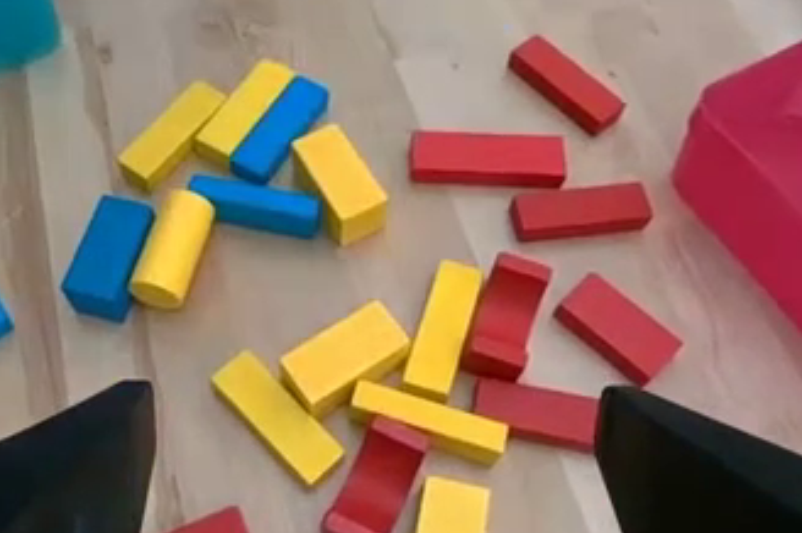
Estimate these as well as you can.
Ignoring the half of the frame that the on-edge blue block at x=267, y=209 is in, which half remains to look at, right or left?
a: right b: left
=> a
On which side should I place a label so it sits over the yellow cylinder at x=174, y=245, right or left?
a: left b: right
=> a
